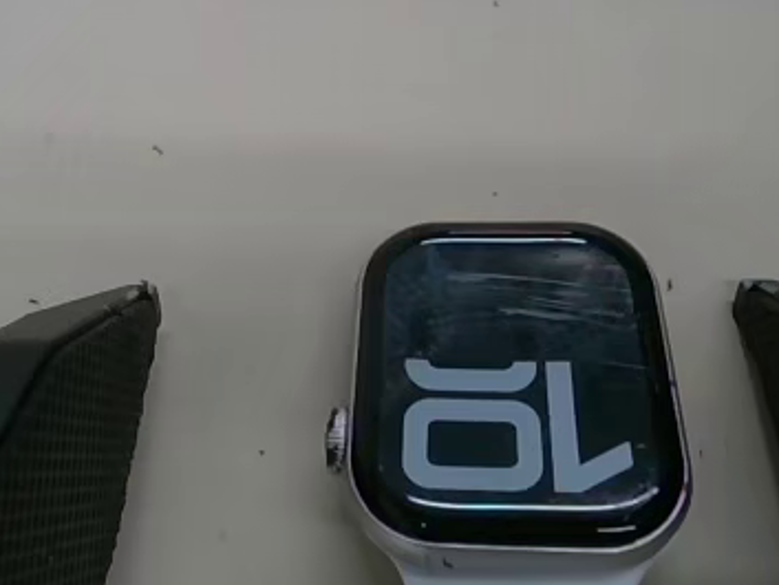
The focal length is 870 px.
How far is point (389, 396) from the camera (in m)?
0.090
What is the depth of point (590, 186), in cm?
11.9
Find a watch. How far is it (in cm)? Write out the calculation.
Pixel: (506, 449)
Edges: (349, 495), (689, 495)
Span in pixels = 689 - 349 = 340 px
True span ≈ 3.3 cm
Distance from the camera = focal length × true span / span in pixels = 870 × 3.3 / 340 = 8.4 cm
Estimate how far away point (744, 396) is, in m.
0.104
